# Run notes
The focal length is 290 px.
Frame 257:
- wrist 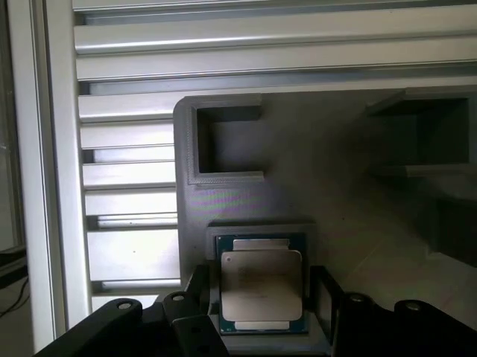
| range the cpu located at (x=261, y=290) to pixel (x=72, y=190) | 0.122 metres. |
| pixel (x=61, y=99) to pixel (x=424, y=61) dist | 0.207 metres. |
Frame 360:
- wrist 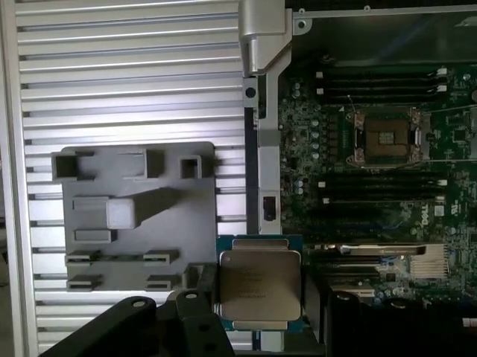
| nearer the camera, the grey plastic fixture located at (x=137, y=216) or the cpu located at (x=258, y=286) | The cpu. |
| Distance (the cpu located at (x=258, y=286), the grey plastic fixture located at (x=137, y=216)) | 0.172 metres. |
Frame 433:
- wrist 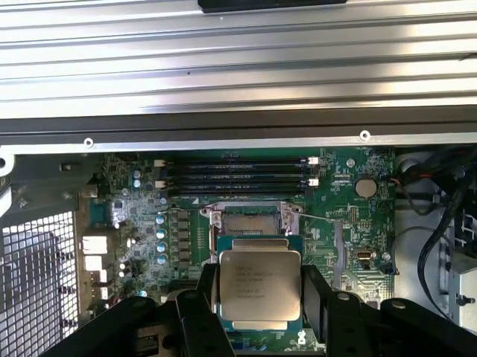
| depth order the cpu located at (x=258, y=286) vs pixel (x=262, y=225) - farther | Pixel (x=262, y=225). |
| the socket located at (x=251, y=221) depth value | 0.295 metres. |
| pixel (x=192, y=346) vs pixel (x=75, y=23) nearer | Pixel (x=192, y=346). |
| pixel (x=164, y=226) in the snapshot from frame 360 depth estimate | 0.406 metres. |
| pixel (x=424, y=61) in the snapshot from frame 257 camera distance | 0.162 metres. |
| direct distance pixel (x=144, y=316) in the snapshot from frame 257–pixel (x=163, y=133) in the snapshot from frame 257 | 0.100 metres. |
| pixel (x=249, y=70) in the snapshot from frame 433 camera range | 0.318 metres. |
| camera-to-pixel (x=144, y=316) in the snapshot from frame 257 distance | 0.099 metres. |
